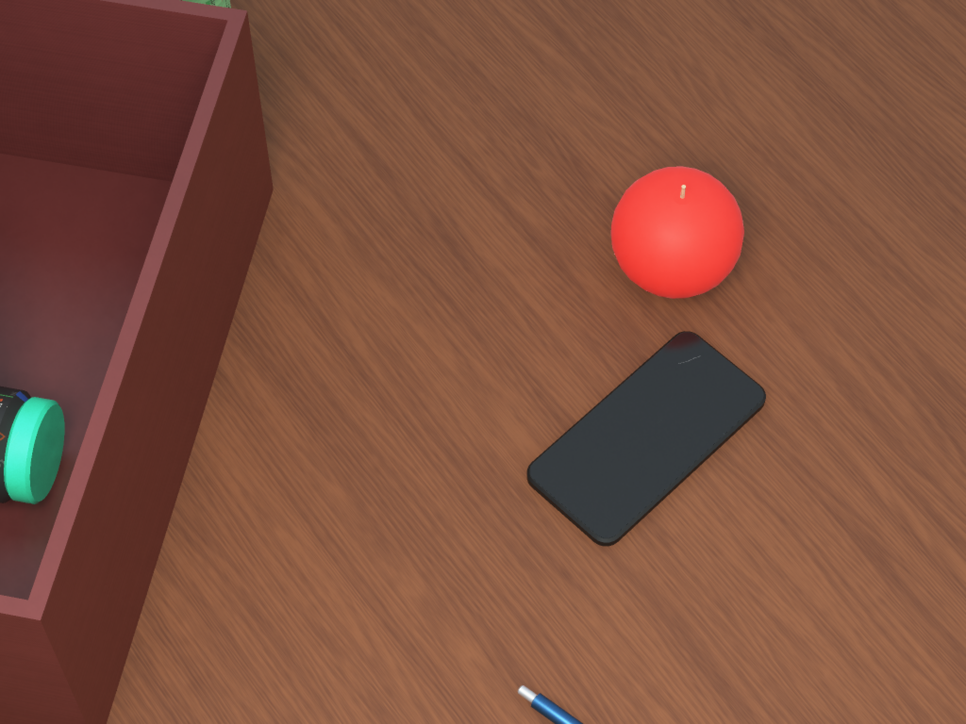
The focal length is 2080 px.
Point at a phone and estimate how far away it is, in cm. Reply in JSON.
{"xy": [645, 437], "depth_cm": 120.8}
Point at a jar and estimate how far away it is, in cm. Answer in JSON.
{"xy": [28, 445], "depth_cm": 114.3}
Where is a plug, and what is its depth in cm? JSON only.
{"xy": [547, 707], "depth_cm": 112.1}
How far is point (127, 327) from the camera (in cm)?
105.6
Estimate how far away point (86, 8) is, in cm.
117.8
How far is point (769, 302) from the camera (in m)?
1.267
